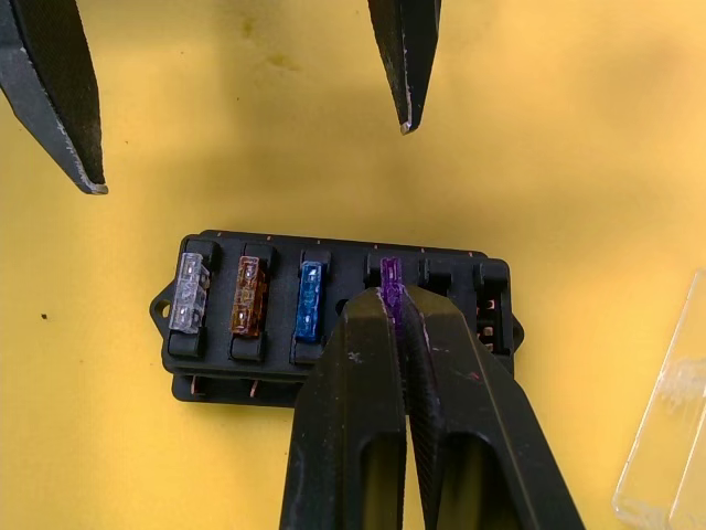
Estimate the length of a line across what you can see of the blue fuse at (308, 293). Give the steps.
Real size ≈ 2.1 cm
Endpoints: (306, 341), (311, 261)
Size in pixels = √((311 − 306)² + (341 − 261)²) = 80 px
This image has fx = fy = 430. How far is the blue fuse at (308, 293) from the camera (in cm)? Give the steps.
Depth = focal length × real size ÷ size in pixels = 430 × 2.1 ÷ 80 = 11.3 cm
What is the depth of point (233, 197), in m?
0.147
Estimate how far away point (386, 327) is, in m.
0.075
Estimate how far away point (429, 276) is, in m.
0.120
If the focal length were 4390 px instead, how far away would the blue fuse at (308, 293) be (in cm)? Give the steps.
Depth = focal length × real size ÷ size in pixels = 4390 × 2.1 ÷ 80 = 115.2 cm
